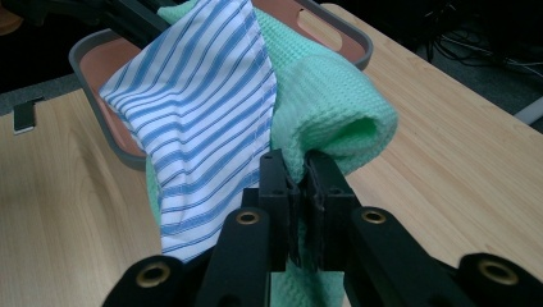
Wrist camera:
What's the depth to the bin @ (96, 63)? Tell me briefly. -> The bin @ (96, 63) sits 29.8 cm from the camera.
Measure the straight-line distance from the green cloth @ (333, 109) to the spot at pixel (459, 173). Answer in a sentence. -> The straight-line distance between the green cloth @ (333, 109) and the spot at pixel (459, 173) is 28.7 cm.
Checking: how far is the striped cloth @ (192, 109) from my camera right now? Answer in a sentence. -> Measured from the camera, the striped cloth @ (192, 109) is 15.7 cm away.
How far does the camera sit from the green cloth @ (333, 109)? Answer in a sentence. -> Relative to the camera, the green cloth @ (333, 109) sits at a depth of 9.1 cm.
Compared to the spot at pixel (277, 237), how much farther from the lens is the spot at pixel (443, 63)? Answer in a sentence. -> Relative to the camera, the spot at pixel (443, 63) is deeper than the spot at pixel (277, 237) by 146.5 cm.
